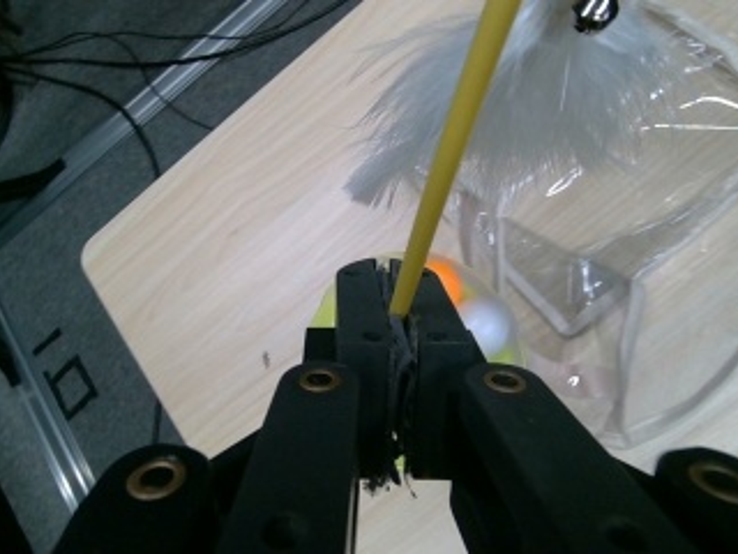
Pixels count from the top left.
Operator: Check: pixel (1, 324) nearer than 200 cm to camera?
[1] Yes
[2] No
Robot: 1
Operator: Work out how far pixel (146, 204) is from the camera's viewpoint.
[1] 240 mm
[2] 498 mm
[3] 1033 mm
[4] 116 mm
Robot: 2
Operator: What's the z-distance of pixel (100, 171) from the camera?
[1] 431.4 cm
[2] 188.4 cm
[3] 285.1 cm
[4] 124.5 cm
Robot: 4
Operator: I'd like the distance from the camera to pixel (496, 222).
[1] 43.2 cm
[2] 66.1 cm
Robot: 1
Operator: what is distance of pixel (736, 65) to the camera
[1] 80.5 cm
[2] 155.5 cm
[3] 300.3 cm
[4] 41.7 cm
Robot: 4
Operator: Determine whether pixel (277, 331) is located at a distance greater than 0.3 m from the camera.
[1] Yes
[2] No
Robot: 1
